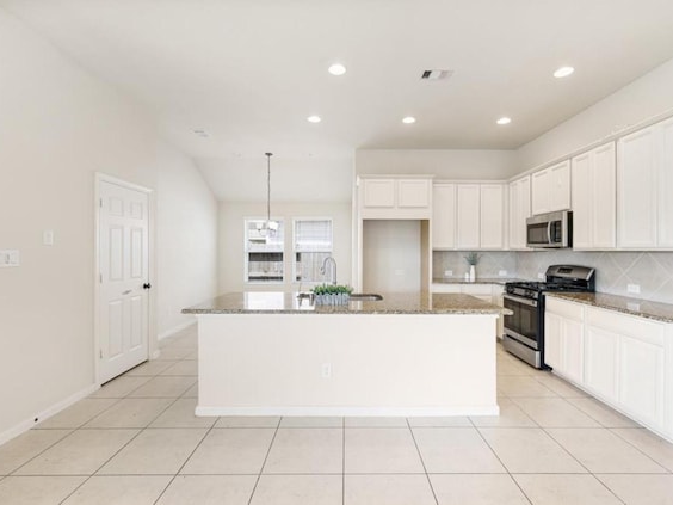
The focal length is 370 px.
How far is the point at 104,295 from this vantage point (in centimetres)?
371

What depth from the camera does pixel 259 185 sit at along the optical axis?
7.47 metres

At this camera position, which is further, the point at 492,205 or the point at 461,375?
the point at 492,205

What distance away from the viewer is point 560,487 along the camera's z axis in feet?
6.79

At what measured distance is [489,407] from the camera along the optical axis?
2.97 meters

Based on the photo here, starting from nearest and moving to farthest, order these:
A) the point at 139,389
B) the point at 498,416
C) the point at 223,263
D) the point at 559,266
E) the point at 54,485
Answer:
the point at 54,485 < the point at 498,416 < the point at 139,389 < the point at 559,266 < the point at 223,263

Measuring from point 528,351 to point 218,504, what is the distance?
361cm

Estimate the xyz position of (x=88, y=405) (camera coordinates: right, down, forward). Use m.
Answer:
(-2.16, 1.34, 3.27)

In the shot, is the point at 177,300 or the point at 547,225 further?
the point at 177,300

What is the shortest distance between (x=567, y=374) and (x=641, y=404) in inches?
35.0

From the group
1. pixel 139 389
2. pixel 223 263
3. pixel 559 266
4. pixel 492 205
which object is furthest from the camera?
pixel 223 263

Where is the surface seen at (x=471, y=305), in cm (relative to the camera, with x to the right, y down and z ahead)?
(114, 44, 303)

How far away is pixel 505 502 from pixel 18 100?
418 centimetres

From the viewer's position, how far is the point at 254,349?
3036 mm

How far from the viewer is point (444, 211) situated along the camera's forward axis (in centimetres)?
537

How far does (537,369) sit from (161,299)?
5.18 metres

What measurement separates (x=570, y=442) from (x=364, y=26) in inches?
131

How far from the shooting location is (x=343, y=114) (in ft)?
14.1

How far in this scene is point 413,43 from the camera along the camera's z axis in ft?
9.30

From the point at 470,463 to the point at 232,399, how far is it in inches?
73.9

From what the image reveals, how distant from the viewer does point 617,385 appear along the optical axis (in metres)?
2.88

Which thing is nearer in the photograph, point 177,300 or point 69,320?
point 69,320

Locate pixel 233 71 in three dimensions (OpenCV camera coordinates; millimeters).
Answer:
(-928, -1641, 3335)
